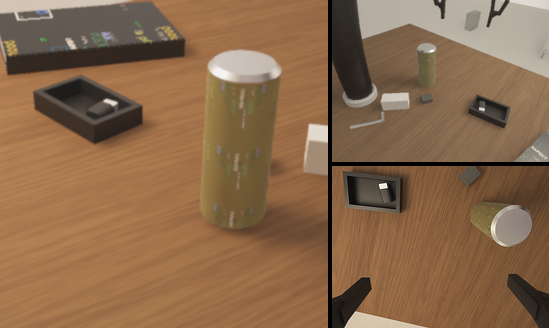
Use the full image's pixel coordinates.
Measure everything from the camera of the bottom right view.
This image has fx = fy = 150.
* **the can located at (503, 222) depth:** 18 cm
* **3D distance between the can located at (503, 222) and the tray located at (370, 193):** 25 cm
* **farther from viewpoint the point at (442, 219) vs the block located at (469, 175):** The point at (442, 219)
